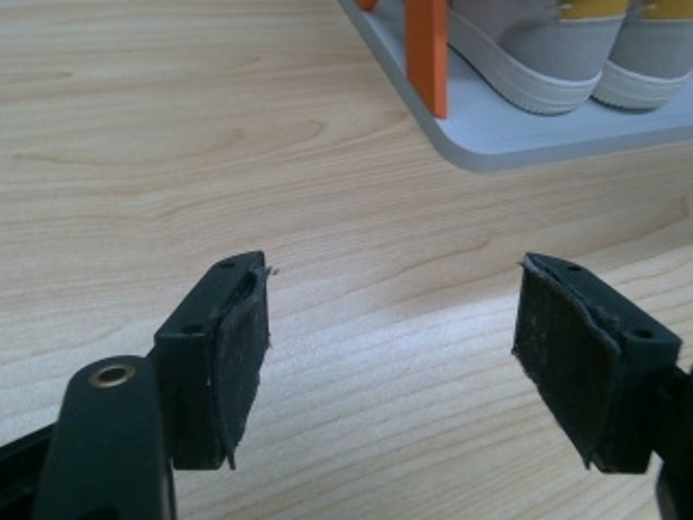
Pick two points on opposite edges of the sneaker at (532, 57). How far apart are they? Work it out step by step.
True size ≈ 7.8 cm
Edges: (464, 57), (607, 57)
Apparent size = 607 - 464 = 143 px
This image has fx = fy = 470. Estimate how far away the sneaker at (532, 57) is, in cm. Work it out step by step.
Depth = focal length * true size / apparent size = 470 * 7.8 / 143 = 25.6 cm
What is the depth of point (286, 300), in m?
0.184
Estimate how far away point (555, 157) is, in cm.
25.8
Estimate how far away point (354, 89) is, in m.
0.270
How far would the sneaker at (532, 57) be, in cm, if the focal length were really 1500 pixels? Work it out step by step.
Depth = focal length * true size / apparent size = 1500 * 7.8 / 143 = 81.8 cm
